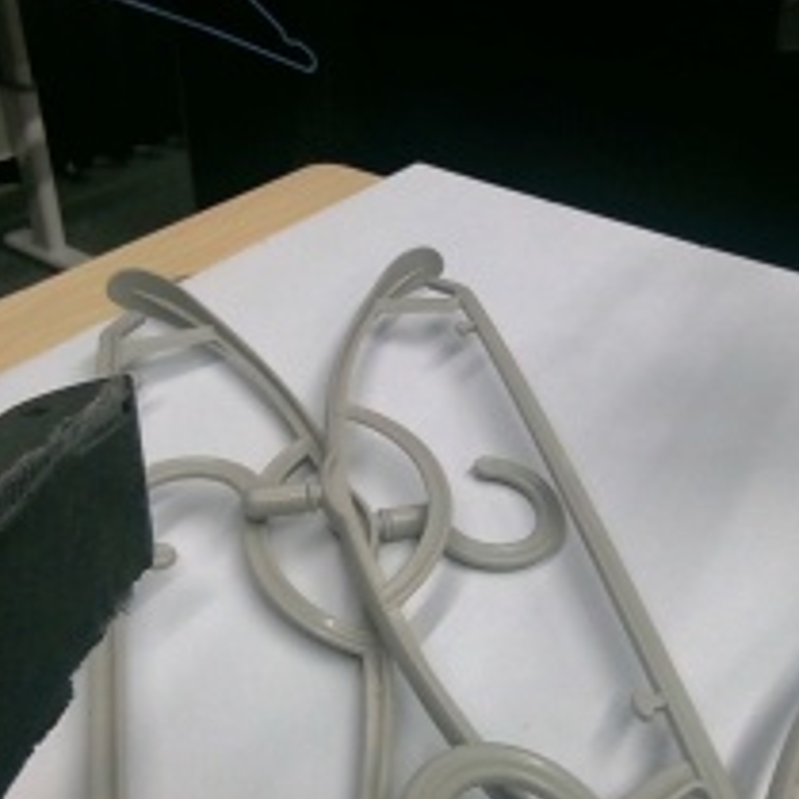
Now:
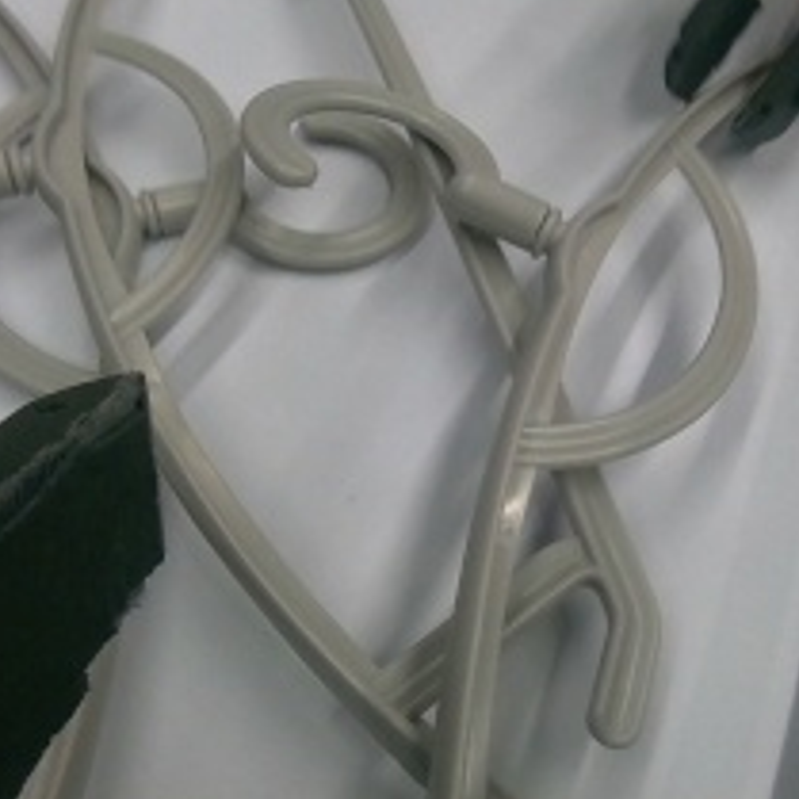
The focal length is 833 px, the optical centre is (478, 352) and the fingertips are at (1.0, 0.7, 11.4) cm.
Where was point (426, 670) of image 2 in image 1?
out of view
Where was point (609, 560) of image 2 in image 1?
[708, 777]
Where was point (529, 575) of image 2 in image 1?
[651, 789]
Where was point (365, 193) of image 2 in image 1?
[522, 516]
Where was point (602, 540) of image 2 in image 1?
[702, 764]
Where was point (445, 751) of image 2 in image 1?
out of view
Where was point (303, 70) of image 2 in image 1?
[471, 428]
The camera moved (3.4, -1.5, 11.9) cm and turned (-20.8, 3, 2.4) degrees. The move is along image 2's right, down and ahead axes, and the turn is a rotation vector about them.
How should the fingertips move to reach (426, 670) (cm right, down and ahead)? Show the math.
In image 1: out of view, so can't triangulate
Depth by eye: about 15.5 cm
Right of the camera = (x - centre x) * depth / focal length = (426 - 478) * 15.5 / 833 = -1.0 cm
Down from the camera = (y - centre y) * depth / focal length = (670 - 352) * 15.5 / 833 = 5.9 cm
Offset = (right, down, depth) - fingertips = (-1.0, 5.9, 15.5) - (1.0, 0.7, 11.4) = (-2.0, 5.2, 4.1) cm
Between the fingers? no
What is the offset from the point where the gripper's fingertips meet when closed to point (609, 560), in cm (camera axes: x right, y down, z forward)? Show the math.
In image 1: (708, 777)
Lens distortion: small
Corrected for the turn = (708, 777) rotated by (20.8, -3, -2.4) degrees = (650, 432)
Disparity in y = 432 - 560 = -128 px
Pixels from centre = 432 - 352 = 80 px
Depth = (focal length * move down - pixels from centre * move ahead) / disparity = (833 * (-1.5) - 80 * 11.9) / (-128) = (-1249.5 - 952) / (-128) = -2201.5 / (-128) = 17.2 cm
Right of the camera = (x - centre x) * depth / focal length = (609 - 478) * 17.2 / 833 = 2.7 cm
Down from the camera = (y - centre y) * depth / focal length = (560 - 352) * 17.2 / 833 = 4.3 cm
Offset = (right, down, depth) - fingertips = (2.7, 4.3, 17.2) - (1.0, 0.7, 11.4) = (1.7, 3.6, 5.8) cm
Between the fingers? no
